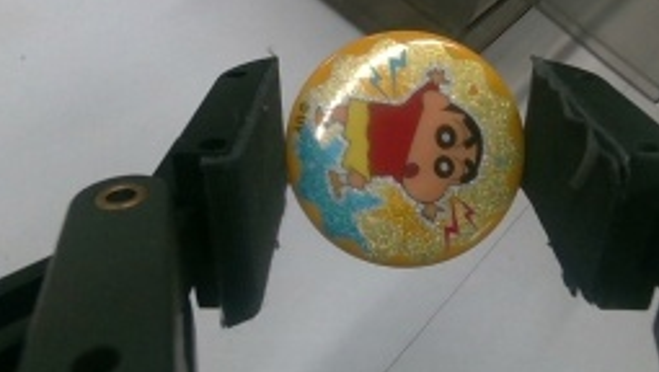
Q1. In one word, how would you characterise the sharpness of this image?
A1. Soft

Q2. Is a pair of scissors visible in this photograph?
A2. No, there is not.

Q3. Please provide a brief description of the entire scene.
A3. Two dark gripper jaws are positioned on either side of a round, glittery badge bearing a cartoon figure in a red top and yellow shorts. Beneath them is a pale surface crossed by a thin diagonal line, and part of a greyish, transparent-looking object is visible at the top right.

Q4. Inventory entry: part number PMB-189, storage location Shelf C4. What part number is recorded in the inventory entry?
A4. The recorded part number is PMB-189.

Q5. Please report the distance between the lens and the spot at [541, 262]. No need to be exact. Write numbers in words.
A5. Twenty-two centimetres

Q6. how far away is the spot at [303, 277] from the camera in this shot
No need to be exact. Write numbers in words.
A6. Twenty-one centimetres

